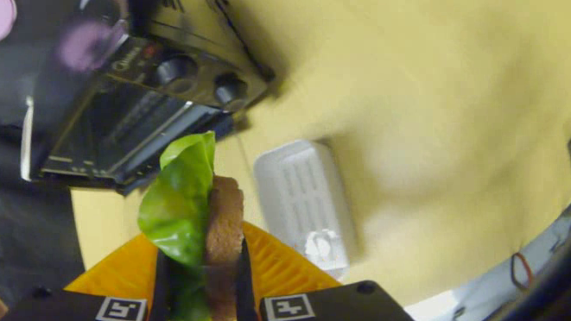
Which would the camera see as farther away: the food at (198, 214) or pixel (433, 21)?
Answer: Pixel (433, 21), it's more distant.
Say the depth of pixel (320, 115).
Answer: Maybe 30.4 centimetres.
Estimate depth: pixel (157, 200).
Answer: Around 10.4 centimetres.
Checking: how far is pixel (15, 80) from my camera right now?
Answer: 54.7 centimetres or so.
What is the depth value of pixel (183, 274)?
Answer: I'd say 10.1 centimetres.
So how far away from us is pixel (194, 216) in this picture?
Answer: Roughly 10.5 centimetres from the viewpoint.
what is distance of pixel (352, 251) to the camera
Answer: Estimated at 26.1 centimetres.
